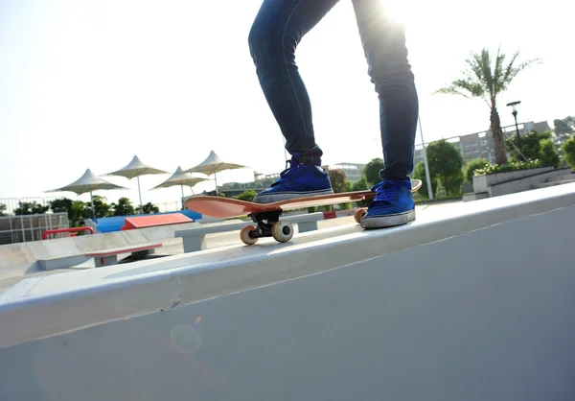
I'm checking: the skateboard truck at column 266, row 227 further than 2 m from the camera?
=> No
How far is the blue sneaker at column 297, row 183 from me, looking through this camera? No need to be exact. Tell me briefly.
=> Depth: 1.4 m.
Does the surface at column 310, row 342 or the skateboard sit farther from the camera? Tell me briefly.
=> I'd go with the skateboard.
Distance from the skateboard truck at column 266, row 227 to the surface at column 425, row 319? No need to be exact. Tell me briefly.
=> Straight line: 0.5 m.
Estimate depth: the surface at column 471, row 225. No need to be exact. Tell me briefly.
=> About 1.3 m from the camera.
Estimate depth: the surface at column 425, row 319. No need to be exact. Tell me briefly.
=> The camera is 1.3 m from the surface at column 425, row 319.
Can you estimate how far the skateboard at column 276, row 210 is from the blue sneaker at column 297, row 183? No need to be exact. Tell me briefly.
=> About 0.1 m, straight-line.
